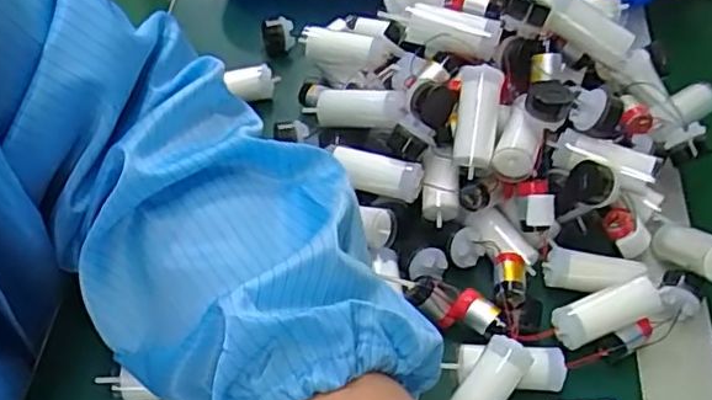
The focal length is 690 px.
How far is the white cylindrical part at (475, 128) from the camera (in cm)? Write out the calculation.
Endpoints: (482, 64), (471, 178)
Actual size ≈ 5.8 cm
Apparent size = √((482 − 471)² + (178 − 64)²) = 115 px
Distance = focal length × actual size ÷ apparent size = 690 × 5.8 ÷ 115 = 34.8 cm
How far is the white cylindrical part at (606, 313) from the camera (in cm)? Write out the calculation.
Endpoints: (555, 333), (658, 289)
Actual size ≈ 5.4 cm
Apparent size = √((658 − 555)² + (333 − 289)²) = 112 px
Distance = focal length × actual size ÷ apparent size = 690 × 5.4 ÷ 112 = 33.3 cm
